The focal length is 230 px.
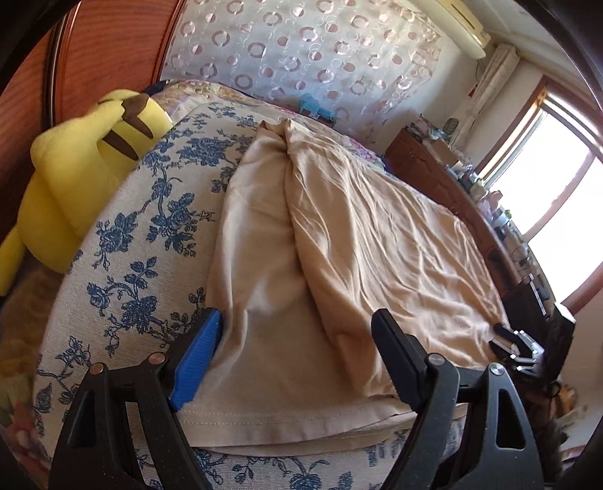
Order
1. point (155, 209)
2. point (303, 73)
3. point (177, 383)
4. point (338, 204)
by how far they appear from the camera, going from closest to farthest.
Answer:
point (177, 383) → point (155, 209) → point (338, 204) → point (303, 73)

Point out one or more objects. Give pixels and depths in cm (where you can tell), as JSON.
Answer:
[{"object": "beige garment", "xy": [339, 245], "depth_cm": 17.3}, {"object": "yellow plush toy", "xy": [75, 181]}, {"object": "blue floral bedcover", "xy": [143, 245], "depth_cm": 12.4}]

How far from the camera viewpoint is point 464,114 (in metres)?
1.499

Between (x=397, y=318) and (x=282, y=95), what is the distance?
204.5cm

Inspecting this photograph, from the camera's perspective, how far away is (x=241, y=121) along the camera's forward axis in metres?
0.287

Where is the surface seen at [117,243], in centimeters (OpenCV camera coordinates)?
(-11.1, -0.6, 11.5)

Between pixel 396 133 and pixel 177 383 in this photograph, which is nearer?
pixel 177 383

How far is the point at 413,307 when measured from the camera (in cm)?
19.4

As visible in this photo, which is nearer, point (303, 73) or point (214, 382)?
point (214, 382)

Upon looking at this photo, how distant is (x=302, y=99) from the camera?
1.691m

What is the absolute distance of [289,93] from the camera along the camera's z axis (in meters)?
1.648

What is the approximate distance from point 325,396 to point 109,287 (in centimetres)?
13.4

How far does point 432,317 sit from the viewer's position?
0.199 metres

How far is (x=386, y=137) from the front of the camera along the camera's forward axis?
78.95 inches

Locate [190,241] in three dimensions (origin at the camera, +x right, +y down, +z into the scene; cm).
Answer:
(-6.9, -0.8, 14.2)

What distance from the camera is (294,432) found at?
9.2cm

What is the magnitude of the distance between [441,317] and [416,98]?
2.329m

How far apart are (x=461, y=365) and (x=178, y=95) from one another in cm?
120.2
